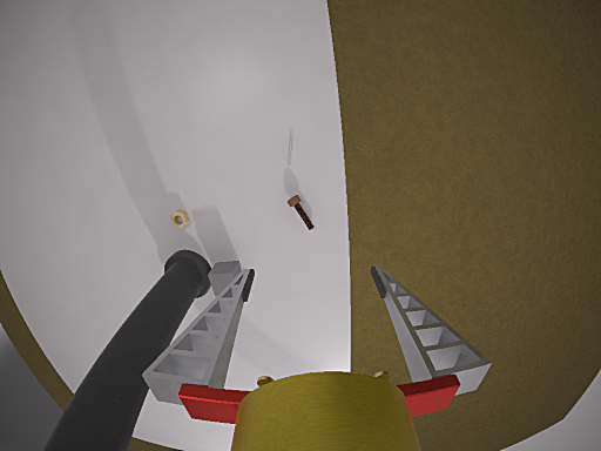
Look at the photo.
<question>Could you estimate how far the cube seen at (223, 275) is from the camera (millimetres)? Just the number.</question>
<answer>413</answer>
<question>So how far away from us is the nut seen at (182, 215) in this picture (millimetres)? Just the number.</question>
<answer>413</answer>
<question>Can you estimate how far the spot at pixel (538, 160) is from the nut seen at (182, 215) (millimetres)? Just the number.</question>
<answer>1849</answer>
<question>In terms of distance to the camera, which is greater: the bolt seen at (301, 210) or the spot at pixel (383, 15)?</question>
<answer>spot at pixel (383, 15)</answer>
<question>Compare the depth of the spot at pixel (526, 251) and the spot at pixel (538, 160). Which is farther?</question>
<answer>spot at pixel (526, 251)</answer>
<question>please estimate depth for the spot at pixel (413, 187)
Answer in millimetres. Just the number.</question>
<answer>1325</answer>
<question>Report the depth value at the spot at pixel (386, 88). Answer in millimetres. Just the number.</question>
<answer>1165</answer>
